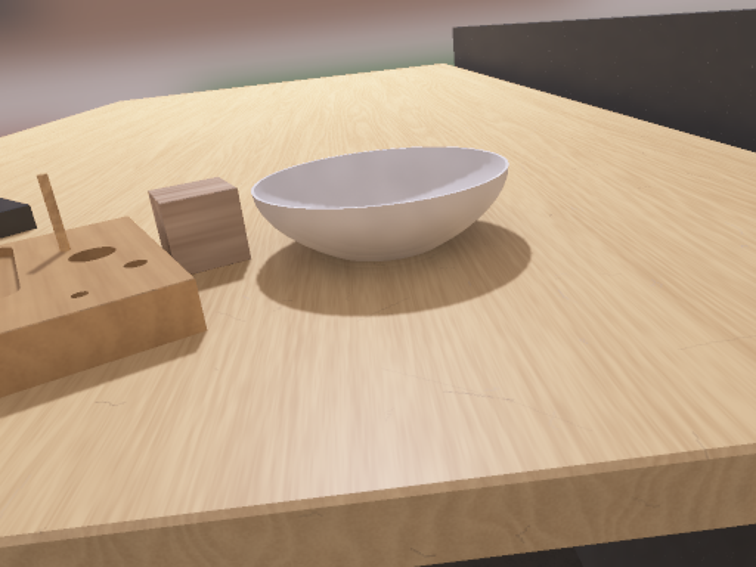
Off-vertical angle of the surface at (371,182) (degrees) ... 41 degrees
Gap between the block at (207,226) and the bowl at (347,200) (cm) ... 0.8 centimetres
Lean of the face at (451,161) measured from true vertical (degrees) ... 22 degrees
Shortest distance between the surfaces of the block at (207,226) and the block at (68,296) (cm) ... 0.8 centimetres
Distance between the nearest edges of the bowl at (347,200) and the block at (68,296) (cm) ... 5.4 centimetres
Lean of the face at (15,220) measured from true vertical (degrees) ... 0 degrees
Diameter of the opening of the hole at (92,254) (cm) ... 2.4 centimetres
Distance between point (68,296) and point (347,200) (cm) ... 20.0 centimetres
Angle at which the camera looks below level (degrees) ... 22 degrees
